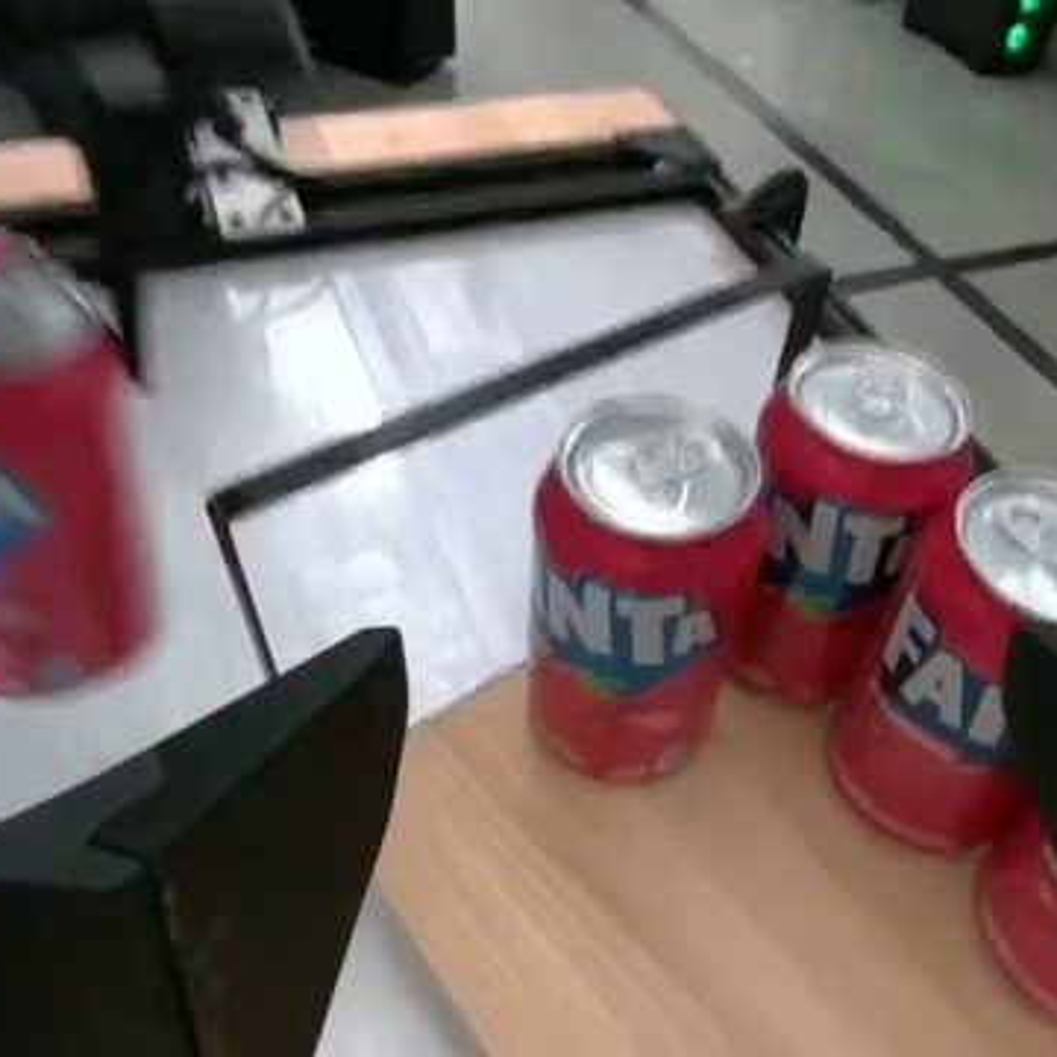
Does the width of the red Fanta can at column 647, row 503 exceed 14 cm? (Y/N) N
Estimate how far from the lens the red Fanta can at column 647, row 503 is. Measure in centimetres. 24.6 cm
